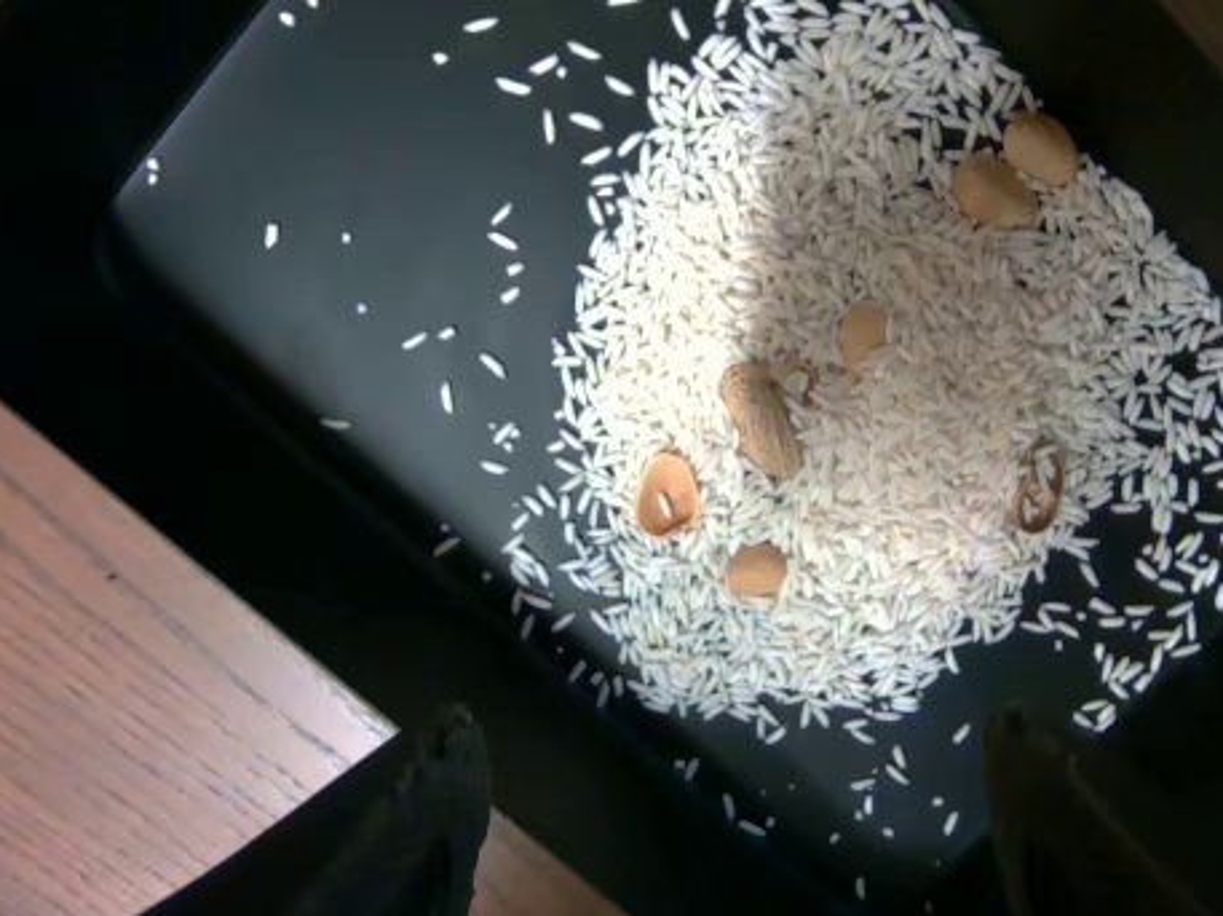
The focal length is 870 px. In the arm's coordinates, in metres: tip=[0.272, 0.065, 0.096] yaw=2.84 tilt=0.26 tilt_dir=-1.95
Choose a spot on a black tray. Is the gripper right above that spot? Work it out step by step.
Black tray: pixel (14, 239)
Spot straight below the gripper: (715, 503)
Gap right in the image ≈ -0.137 m
Gap up in the image ≈ 0.057 m
Image right, in the arm's axes = (cos(yaw), sin(yaw)) = (cos(2.84), sin(2.84)) = (-0.955, 0.297)
Image up, in the arm's axes = (-sin(yaw), cos(yaw)) = (-0.297, -0.955)
Move = gap right × image right + gap up × image up = -0.137 × (-0.955, 0.297) + 0.057 × (-0.297, -0.955) = (0.114, -0.095) m
Target = tip + move = (0.272, 0.065) + (0.114, -0.095) = (0.386, -0.030) m
Length of the move = √(0.114² + (-0.095)²) = 0.148 m
Lined up (within 0.02 m)? 0.148 ≥ 0.02, so no
